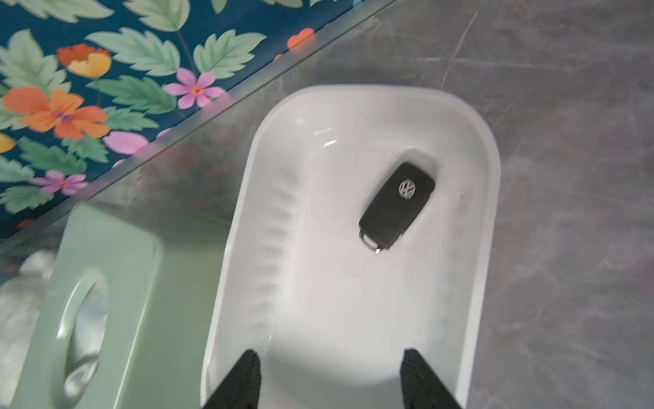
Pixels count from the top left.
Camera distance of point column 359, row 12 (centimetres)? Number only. 27.5
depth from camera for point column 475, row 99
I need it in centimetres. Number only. 22.5
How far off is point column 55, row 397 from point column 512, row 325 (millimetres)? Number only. 320
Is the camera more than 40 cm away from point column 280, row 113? No
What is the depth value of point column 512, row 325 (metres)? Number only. 0.192
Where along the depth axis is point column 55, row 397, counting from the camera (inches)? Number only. 7.3
